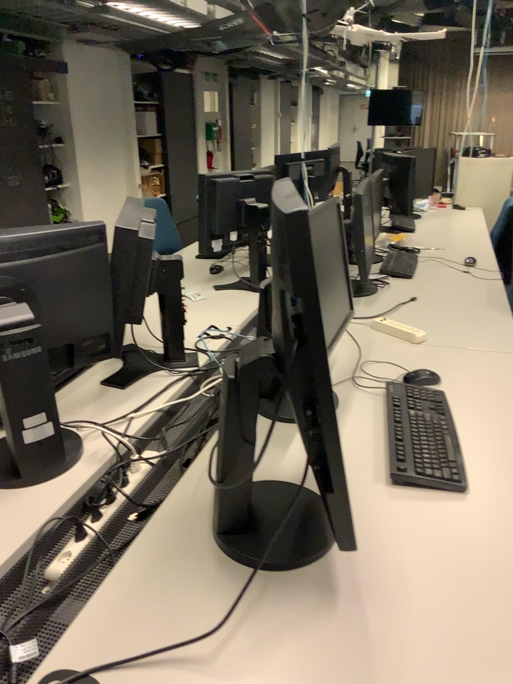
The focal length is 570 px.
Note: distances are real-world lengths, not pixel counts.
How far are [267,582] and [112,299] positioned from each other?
0.79 metres

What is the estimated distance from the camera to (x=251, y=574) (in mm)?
989

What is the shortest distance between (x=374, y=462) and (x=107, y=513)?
61cm

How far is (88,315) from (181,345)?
1.65 feet

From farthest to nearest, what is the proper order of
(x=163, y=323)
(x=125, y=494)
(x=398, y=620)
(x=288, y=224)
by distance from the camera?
1. (x=163, y=323)
2. (x=125, y=494)
3. (x=398, y=620)
4. (x=288, y=224)

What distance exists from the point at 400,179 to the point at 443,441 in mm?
2960

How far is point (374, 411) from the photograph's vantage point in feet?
5.09

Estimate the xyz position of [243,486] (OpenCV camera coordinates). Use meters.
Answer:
(-0.02, 0.28, 1.05)

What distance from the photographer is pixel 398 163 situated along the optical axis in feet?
12.6

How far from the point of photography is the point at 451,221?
4066 millimetres

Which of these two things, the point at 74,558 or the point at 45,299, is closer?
the point at 74,558

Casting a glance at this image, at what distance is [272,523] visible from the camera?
1.08m

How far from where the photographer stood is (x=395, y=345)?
77.8 inches

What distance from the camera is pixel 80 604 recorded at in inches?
40.4

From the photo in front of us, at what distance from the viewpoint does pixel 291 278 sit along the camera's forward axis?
30.4 inches

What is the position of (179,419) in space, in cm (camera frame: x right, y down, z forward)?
(-21, 24, 157)

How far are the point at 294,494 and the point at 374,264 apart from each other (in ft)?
6.29

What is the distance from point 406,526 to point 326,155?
312cm

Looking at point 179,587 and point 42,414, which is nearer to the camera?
point 179,587

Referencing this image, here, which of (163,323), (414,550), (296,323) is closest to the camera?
(296,323)

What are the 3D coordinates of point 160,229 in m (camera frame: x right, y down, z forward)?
(-0.29, -0.32, 1.73)

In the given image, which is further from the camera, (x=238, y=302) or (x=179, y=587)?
(x=238, y=302)

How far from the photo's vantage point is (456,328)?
2119 millimetres
